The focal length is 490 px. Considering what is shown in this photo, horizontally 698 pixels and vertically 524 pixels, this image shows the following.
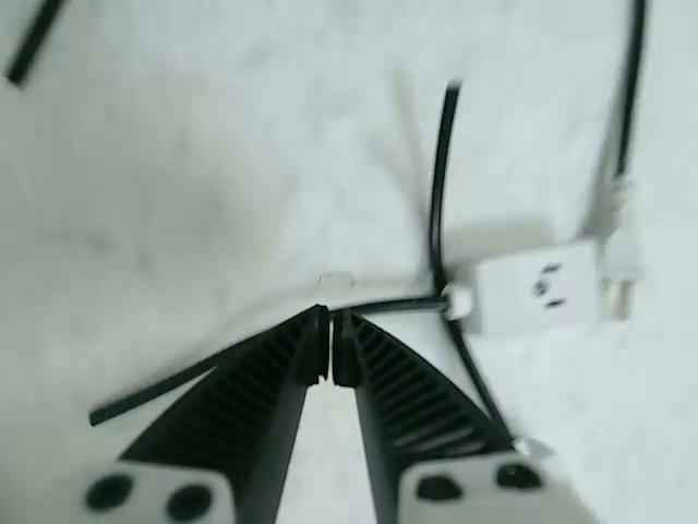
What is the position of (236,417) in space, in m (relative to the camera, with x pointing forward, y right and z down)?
(0.092, -0.020, 0.030)

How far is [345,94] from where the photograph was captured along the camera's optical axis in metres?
0.187

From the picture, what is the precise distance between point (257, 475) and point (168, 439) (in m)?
0.018

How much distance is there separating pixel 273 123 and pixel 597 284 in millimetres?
133

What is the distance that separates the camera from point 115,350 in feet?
0.562

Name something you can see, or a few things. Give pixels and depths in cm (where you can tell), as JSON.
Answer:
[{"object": "thin black cable", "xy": [164, 385]}, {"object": "white outlet socket", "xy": [539, 289], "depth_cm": 17.7}]

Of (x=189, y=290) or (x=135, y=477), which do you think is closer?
(x=135, y=477)

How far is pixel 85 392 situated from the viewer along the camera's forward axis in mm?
169

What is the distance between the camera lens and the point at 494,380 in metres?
0.195

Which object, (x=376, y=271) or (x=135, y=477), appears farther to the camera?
(x=376, y=271)

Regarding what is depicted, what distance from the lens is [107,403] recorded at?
0.558ft

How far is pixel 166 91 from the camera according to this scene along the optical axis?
6.97 inches

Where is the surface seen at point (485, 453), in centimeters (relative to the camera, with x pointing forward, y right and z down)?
(8.5, 2.4, 3.4)

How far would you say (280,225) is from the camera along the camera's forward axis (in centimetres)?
18.2

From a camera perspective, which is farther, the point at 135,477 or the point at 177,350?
the point at 177,350

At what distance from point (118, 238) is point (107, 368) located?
1.76 inches

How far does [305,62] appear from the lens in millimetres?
185

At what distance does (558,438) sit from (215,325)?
0.142 meters
